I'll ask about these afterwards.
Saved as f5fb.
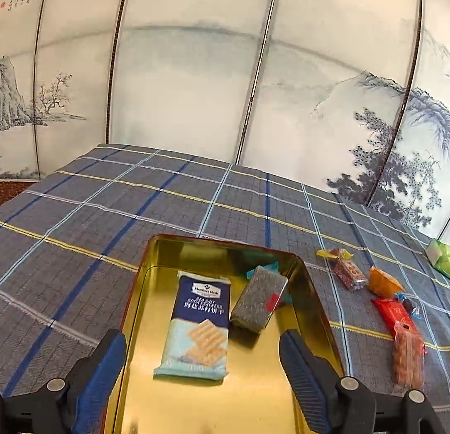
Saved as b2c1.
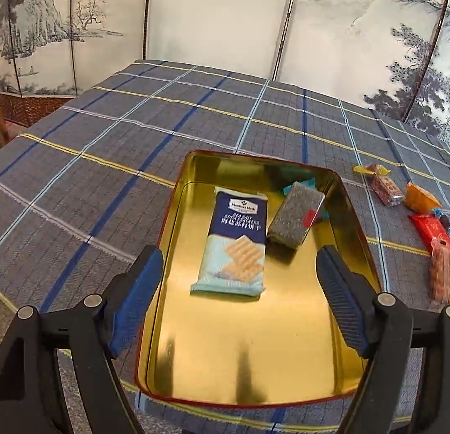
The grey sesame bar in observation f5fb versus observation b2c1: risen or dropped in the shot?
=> dropped
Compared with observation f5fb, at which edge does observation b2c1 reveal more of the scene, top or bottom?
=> bottom
